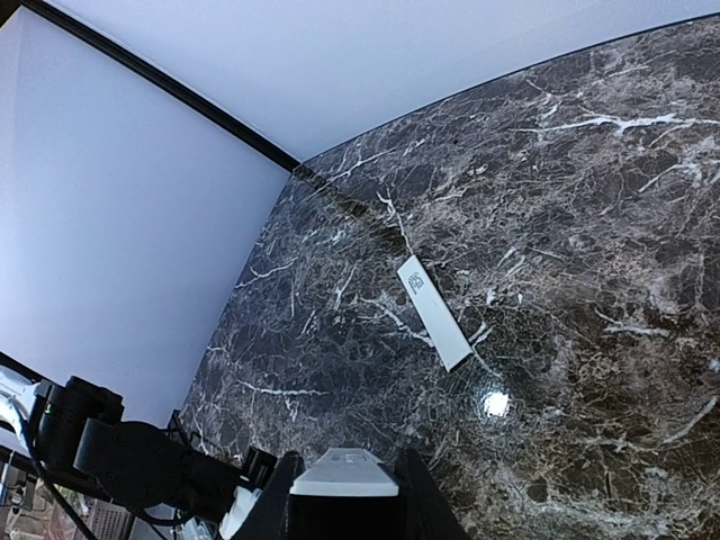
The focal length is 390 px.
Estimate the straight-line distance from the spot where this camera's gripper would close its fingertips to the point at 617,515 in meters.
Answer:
0.196

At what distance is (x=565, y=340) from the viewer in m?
0.249

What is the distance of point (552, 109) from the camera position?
0.359 metres

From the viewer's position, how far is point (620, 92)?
0.290 metres

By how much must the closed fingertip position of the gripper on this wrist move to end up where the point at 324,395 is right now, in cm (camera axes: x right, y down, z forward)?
(-3.0, 9.4, 34.5)

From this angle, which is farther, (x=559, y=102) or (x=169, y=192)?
(x=169, y=192)

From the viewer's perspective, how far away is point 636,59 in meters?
0.285

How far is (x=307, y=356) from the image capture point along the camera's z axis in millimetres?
507

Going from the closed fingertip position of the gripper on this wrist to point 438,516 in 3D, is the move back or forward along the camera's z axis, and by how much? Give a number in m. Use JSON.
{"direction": "back", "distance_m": 0.032}

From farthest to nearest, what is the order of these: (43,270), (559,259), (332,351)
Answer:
(43,270) → (332,351) → (559,259)

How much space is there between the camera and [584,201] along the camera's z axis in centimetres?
28.5

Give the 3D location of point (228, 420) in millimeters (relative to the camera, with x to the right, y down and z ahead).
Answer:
(-207, 255, 607)

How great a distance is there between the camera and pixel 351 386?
0.410 metres

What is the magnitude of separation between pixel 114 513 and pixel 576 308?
44.37 inches

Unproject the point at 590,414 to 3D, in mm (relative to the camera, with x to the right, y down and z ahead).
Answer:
(159, 94, 208)

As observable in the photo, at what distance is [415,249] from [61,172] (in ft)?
2.694

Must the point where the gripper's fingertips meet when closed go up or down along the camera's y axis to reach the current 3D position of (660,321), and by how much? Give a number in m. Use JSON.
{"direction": "up", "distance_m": 0.019}

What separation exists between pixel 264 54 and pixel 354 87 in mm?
190

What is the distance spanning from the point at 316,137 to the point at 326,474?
879mm

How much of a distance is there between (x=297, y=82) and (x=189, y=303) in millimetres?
567

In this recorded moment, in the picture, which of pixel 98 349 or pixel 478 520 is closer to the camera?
pixel 478 520

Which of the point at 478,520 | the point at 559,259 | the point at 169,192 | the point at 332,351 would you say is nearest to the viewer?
the point at 478,520

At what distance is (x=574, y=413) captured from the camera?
0.713ft

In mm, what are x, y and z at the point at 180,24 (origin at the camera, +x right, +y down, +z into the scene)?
(-345, -505, 626)

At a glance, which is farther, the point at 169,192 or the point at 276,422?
the point at 169,192

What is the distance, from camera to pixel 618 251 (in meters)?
0.242

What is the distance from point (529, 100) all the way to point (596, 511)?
42.0 cm
